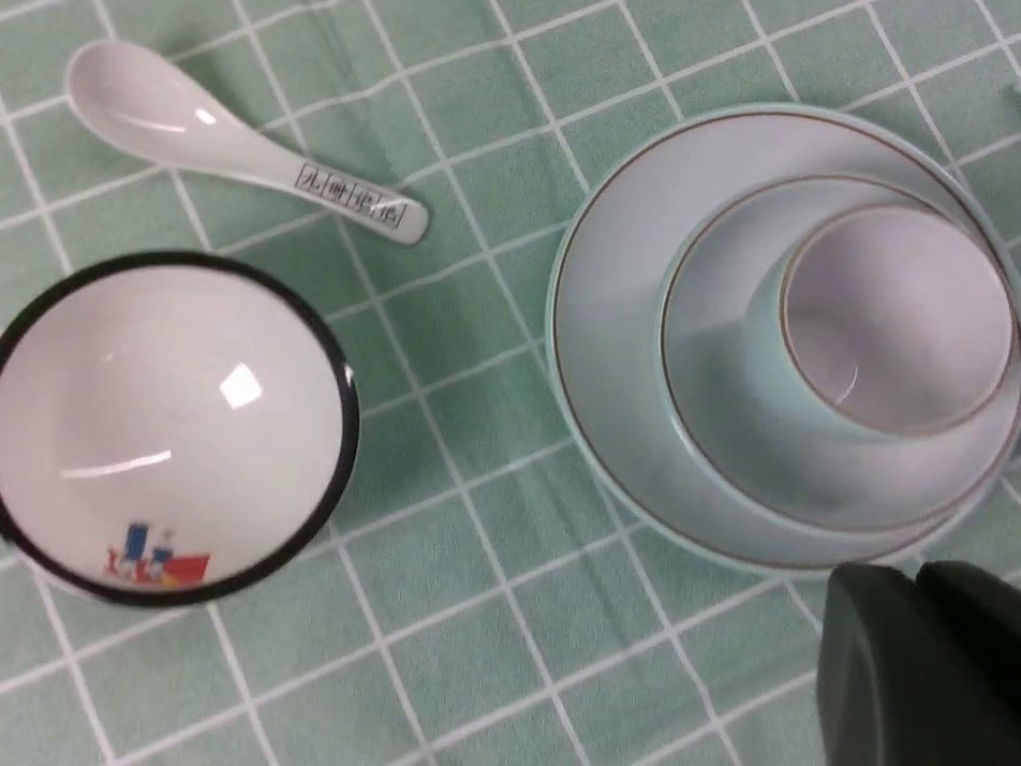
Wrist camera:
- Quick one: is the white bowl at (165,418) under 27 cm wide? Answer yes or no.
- yes
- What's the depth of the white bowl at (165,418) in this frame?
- Roughly 12.4 in.
